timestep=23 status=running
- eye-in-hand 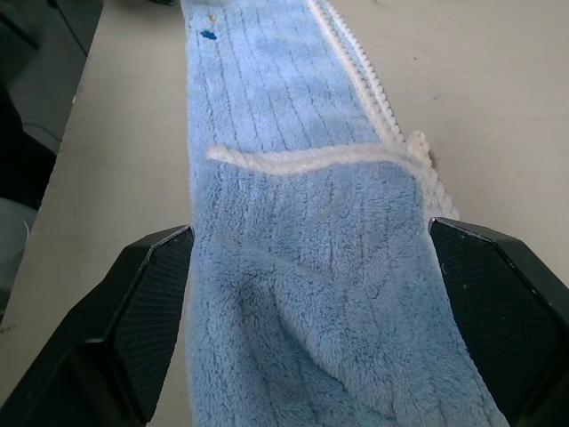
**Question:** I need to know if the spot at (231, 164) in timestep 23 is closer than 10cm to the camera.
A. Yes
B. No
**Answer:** B

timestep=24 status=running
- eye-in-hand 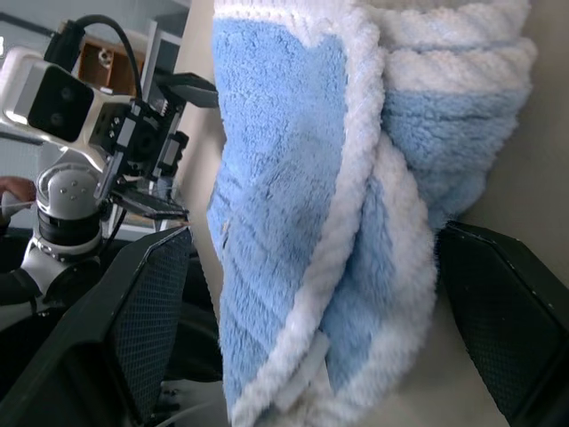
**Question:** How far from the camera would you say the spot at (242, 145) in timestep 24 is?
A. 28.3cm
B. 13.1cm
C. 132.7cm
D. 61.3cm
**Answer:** B

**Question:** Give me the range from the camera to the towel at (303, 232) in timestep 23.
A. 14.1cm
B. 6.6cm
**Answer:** A

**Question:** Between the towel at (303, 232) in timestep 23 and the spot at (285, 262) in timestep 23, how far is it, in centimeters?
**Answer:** 2.2cm

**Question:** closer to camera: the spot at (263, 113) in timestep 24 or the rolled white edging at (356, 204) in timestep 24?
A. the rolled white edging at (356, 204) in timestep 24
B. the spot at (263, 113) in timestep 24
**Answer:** A

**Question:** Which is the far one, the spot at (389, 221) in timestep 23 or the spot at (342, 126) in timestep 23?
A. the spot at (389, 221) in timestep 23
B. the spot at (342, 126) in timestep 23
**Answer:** B

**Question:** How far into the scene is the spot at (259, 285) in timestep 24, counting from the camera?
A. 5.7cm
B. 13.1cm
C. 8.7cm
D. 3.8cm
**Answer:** C

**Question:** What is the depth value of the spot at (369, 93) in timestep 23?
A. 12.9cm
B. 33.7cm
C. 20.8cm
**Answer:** C

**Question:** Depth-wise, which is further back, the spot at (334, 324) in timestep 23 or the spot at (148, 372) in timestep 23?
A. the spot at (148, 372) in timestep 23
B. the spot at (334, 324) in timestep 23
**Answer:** B

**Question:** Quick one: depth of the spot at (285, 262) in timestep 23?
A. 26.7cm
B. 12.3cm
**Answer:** B

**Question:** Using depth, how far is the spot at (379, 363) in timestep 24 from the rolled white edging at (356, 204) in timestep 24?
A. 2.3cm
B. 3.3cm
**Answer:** B

